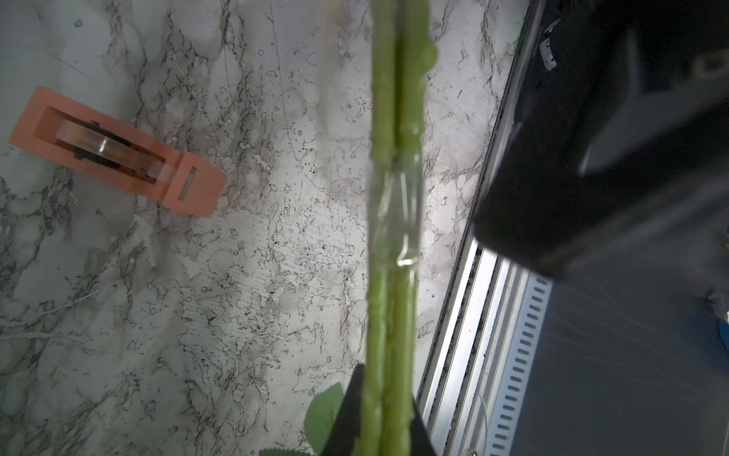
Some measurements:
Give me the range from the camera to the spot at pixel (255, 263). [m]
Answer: 0.250 meters
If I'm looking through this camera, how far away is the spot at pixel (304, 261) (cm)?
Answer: 26.1 centimeters
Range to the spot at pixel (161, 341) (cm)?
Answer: 23.1 centimeters
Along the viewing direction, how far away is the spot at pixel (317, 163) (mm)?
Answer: 266 millimeters
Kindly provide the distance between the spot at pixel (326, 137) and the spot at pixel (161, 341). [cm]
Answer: 23.8 centimeters
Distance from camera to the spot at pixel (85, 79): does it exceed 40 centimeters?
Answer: No
